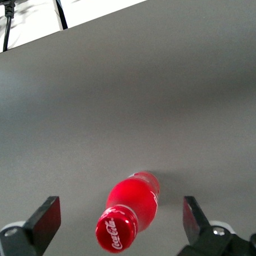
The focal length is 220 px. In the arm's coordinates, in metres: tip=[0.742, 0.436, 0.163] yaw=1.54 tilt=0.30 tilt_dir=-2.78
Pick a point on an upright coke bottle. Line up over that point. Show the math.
Upright coke bottle: pixel (133, 208)
Where the gripper would land: (127, 192)
Offset right in the image ≈ 0.007 m
Offset up in the image ≈ -0.010 m
Image right, in the arm's axes = (cos(yaw), sin(yaw)) = (cos(1.54), sin(1.54)) = (0.031, 1.000)
Image up, in the arm's axes = (-sin(yaw), cos(yaw)) = (-1.000, 0.031)
Move = offset right · image right + offset up · image up = 0.007 · (0.031, 1.000) + (-0.010) · (-1.000, 0.031) = (0.010, 0.007) m
Goal = tip + move = (0.742, 0.436) + (0.010, 0.007) = (0.752, 0.443) m
Distance to move = √(0.010² + 0.007²) = 0.012 m
Lined up before the move (within 0.02 m)? 0.012 < 0.02, so yes
